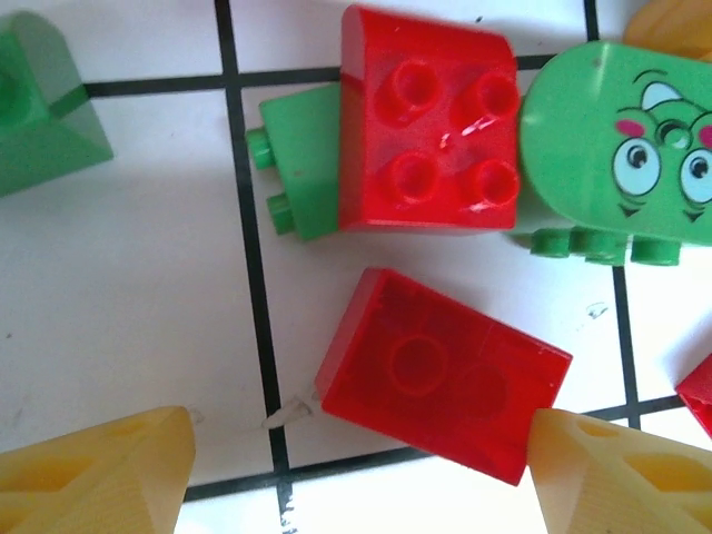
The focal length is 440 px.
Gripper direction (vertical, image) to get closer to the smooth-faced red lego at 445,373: up.
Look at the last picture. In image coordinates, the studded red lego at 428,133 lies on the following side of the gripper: right.
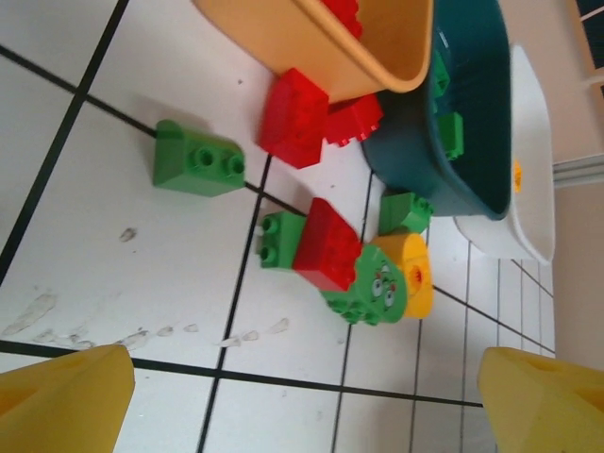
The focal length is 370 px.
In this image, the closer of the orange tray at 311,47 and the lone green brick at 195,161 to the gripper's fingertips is the lone green brick.
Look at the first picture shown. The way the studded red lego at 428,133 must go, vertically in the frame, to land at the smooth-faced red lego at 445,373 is down.
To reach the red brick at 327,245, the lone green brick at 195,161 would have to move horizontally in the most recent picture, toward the right.
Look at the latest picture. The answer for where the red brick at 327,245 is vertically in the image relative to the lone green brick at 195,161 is down.
